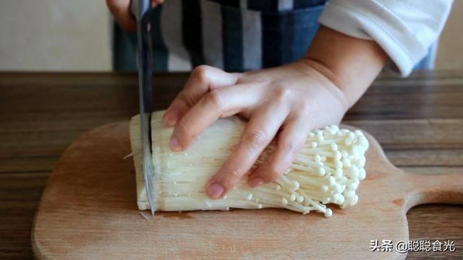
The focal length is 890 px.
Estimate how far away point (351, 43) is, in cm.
60.6
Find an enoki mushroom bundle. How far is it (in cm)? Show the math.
Pixel: (289, 191)
Edge pixels: (134, 165), (364, 174)
Span in the image = √((364 − 134)² + (174 − 165)²) = 230 px
Physical span ≈ 15.0 cm
Distance from the camera = focal length × physical span / span in the image = 890 × 15.0 / 230 = 58.0 cm
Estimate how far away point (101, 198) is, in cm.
58.5
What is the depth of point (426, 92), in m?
0.734
